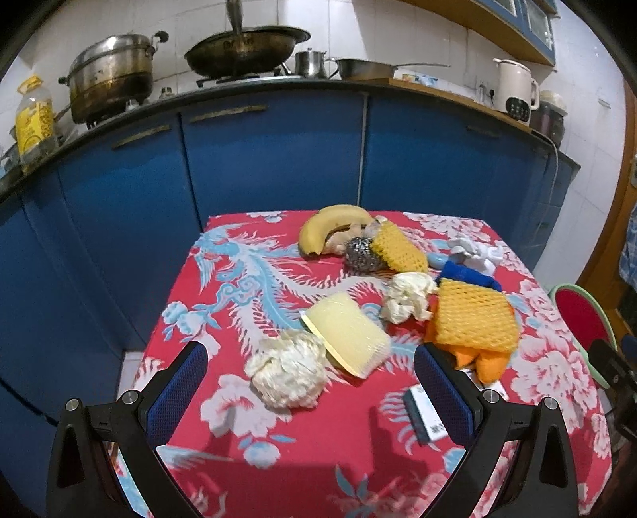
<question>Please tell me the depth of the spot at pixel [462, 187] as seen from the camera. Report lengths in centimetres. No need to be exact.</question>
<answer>60</answer>
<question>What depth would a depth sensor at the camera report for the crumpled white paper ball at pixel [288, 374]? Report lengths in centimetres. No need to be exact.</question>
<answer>15</answer>
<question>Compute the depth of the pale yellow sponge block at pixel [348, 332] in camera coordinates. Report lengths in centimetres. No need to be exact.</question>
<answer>21</answer>
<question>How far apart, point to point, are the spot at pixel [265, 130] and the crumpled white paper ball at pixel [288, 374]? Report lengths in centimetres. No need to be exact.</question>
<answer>45</answer>
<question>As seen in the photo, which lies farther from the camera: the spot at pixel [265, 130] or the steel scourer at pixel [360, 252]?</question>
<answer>spot at pixel [265, 130]</answer>
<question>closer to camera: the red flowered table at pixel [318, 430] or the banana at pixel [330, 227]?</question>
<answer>red flowered table</answer>
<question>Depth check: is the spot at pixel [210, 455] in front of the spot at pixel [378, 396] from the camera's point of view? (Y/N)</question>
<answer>Y</answer>
